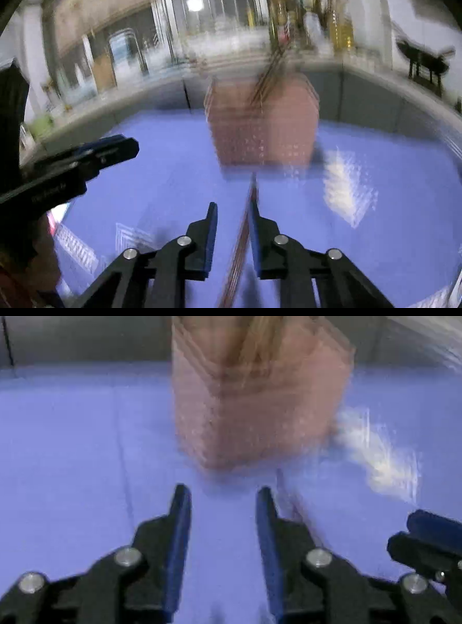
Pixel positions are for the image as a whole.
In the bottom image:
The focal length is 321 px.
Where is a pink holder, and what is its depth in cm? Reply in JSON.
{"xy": [258, 401], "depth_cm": 25.6}
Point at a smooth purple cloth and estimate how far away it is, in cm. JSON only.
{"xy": [10, 469], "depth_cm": 26.8}
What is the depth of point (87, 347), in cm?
65.2
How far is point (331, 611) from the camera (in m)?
0.06
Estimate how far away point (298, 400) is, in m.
0.28
